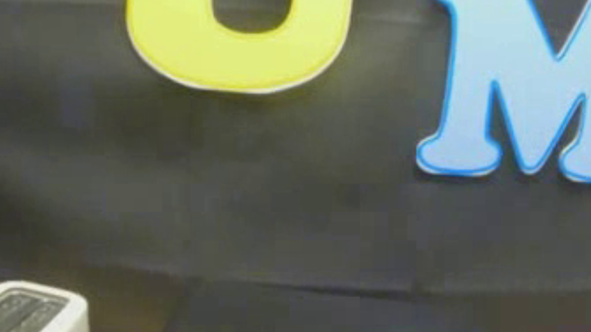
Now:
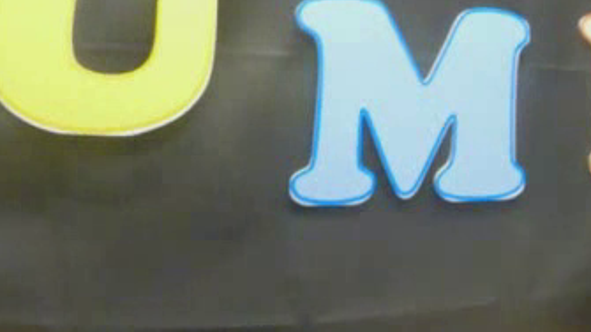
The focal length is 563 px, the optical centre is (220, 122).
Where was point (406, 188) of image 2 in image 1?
[531, 163]
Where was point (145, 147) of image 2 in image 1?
[279, 105]
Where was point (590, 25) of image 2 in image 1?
out of view
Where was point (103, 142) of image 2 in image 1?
[238, 98]
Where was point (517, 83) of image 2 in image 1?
out of view
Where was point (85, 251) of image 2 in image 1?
[214, 204]
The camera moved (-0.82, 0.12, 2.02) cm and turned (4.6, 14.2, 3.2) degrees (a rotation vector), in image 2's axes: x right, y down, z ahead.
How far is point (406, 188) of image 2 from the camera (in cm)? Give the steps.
Match in image 1: (531, 163)
Lens distortion: too large to triangulate
Depth ~ 75.6 cm
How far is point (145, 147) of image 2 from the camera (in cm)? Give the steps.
Match in image 1: (279, 105)
Lens distortion: small
With the camera's turn undone = (279, 105) rotated by (-4.6, -14.2, -3.2) degrees = (139, 151)
Parallax in x = 139 - 145 = -6 px, too small to triangulate
Depth ~ 71.8 cm
